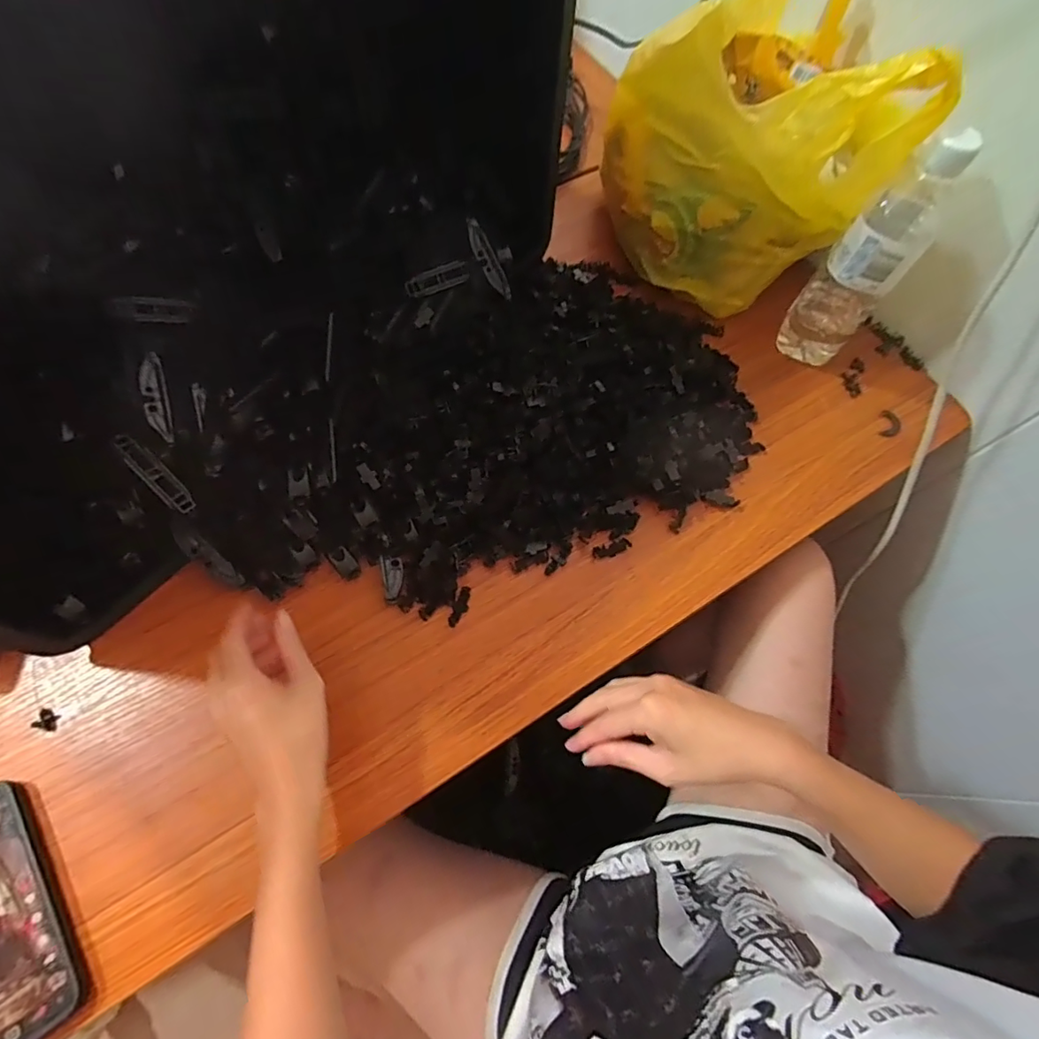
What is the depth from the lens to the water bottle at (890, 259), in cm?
47.9
